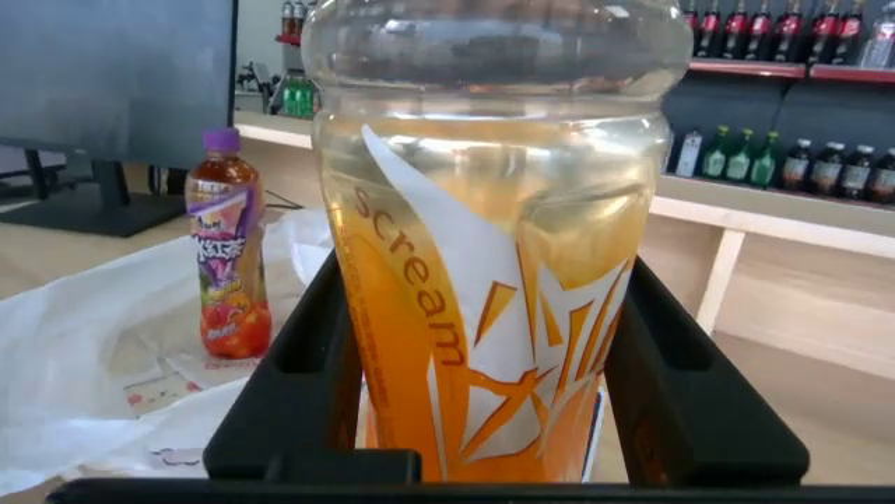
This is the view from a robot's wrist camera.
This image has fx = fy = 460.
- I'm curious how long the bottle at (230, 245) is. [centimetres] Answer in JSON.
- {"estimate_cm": 21.6}
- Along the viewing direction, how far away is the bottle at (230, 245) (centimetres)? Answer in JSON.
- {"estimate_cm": 40.4}
